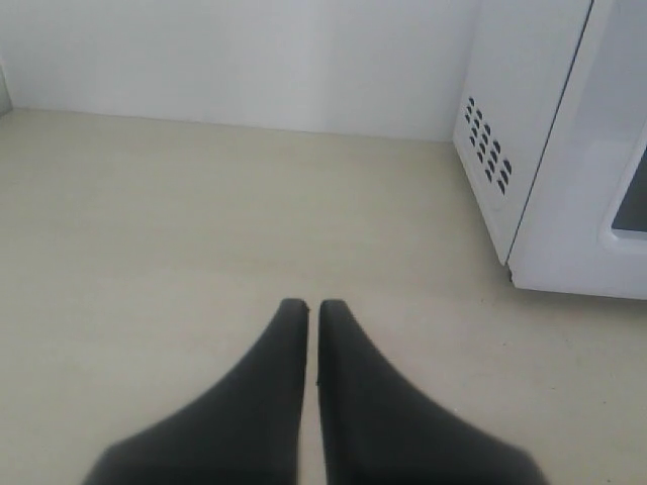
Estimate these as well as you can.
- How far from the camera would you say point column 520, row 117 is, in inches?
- 16.2 inches
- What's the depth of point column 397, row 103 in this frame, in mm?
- 641 millimetres
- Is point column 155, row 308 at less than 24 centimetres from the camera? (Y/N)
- N
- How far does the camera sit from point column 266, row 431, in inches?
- 2.4 inches
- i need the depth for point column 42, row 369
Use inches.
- 13.2 inches
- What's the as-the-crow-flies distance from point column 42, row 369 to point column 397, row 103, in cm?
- 48.6 centimetres
